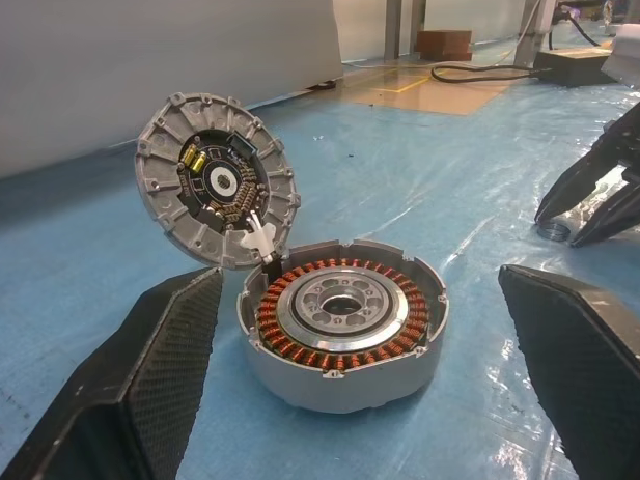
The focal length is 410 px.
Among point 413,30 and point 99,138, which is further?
point 413,30

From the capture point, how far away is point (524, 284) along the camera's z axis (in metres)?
0.09

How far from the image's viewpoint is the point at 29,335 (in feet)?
0.75

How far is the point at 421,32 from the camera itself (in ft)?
3.38

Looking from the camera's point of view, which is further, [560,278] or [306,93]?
[306,93]

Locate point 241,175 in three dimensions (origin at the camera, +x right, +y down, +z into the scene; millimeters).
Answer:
(-43, -35, 221)

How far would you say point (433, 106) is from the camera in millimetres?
636

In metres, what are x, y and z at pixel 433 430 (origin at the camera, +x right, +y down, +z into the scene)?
(0.047, 0.079, 0.163)

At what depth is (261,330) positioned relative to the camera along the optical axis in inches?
7.13

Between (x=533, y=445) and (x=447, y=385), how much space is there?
0.04 m

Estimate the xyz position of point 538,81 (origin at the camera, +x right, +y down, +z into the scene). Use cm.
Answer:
(43.1, -31.2, 78.6)

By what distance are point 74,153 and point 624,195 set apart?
566 mm

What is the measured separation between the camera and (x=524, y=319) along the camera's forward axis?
0.09 meters

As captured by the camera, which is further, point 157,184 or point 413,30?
point 413,30

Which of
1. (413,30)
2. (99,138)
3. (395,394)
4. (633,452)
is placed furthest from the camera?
(413,30)

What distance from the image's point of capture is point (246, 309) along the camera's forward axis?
0.19 m

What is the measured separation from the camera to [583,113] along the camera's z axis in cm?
56.2

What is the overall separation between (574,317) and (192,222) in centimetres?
15.9

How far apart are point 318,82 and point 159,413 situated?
84.9 centimetres

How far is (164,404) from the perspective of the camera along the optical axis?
0.224 ft

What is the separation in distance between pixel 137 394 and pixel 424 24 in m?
1.21

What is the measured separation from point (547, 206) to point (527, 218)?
0.02 m

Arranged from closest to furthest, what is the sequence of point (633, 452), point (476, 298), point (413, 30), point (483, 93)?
point (633, 452)
point (476, 298)
point (483, 93)
point (413, 30)
